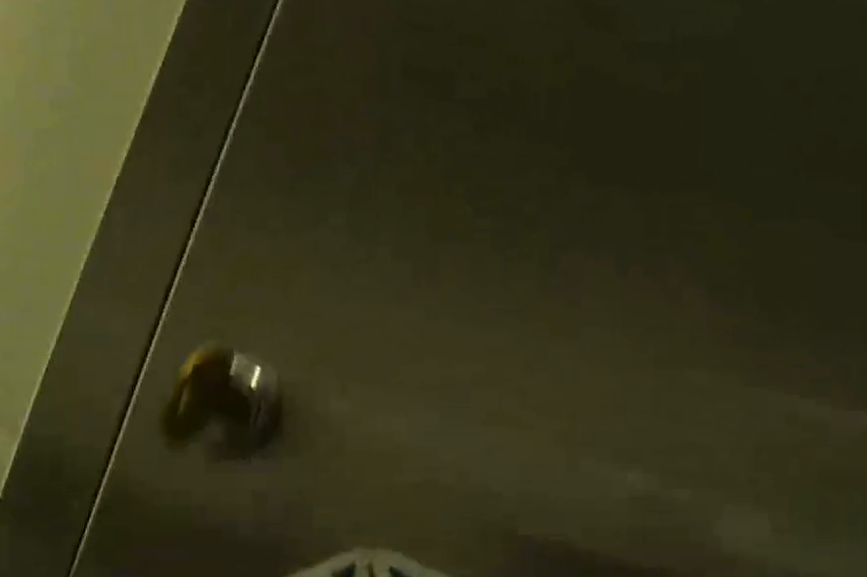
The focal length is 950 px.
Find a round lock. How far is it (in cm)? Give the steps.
Pixel: (253, 385)
Edges: (172, 390), (281, 414)
Size in pixels = sqrt((281 - 172)**2 + (414 - 390)**2) = 112 px
Real size ~ 2.4 cm
Distance = focal length * real size / size in pixels = 950 * 2.4 / 112 = 20.4 cm
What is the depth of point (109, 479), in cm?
21.5
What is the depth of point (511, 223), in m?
0.202
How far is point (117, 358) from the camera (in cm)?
22.1
